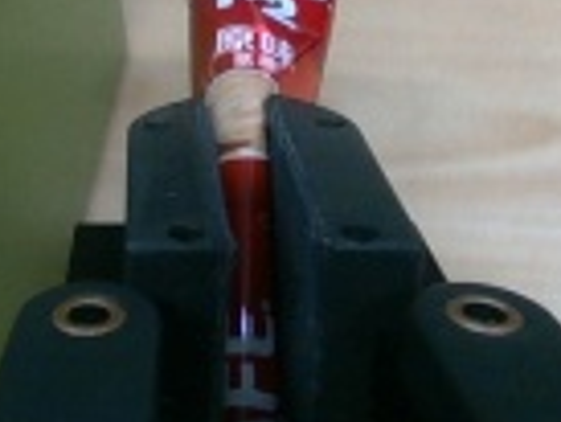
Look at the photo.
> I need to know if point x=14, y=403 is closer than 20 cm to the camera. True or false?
True.
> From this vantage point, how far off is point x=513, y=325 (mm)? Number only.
74
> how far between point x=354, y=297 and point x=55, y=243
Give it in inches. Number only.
3.8
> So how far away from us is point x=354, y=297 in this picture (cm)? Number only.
7.8
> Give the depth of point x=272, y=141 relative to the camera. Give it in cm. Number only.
9.9
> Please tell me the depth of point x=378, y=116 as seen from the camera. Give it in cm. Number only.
20.4
